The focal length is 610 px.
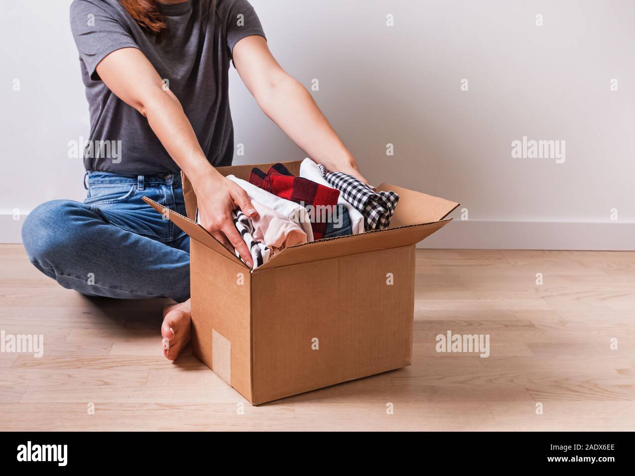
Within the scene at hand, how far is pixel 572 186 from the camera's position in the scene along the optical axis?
1.84 metres

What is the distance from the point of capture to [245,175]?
1218 millimetres

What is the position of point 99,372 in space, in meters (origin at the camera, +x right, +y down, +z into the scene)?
(-0.38, 0.24, 1.07)

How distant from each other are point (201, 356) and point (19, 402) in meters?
0.30

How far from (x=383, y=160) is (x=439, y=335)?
2.28 ft

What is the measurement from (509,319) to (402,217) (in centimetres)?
42

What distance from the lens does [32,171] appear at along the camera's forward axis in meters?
1.76

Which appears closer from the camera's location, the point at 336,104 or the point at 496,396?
the point at 496,396

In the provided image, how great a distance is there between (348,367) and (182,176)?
17.7 inches

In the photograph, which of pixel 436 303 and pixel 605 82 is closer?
pixel 436 303

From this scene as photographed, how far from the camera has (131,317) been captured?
4.26 ft

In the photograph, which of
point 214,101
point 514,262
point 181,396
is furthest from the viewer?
point 514,262

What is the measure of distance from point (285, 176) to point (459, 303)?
2.00 feet

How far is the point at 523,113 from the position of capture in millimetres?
1783

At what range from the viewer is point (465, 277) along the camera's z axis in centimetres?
160

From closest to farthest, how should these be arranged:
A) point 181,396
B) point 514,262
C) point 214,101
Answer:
point 181,396, point 214,101, point 514,262

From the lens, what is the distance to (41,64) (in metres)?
1.68

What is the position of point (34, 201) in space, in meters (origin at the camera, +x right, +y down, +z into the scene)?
(-0.83, -0.11, 1.78)

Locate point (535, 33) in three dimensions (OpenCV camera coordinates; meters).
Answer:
(0.62, -0.58, 1.73)

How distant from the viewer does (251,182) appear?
1.12m

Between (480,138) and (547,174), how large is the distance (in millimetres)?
233

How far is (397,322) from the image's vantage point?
3.48 ft

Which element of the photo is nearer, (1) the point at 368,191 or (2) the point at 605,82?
(1) the point at 368,191
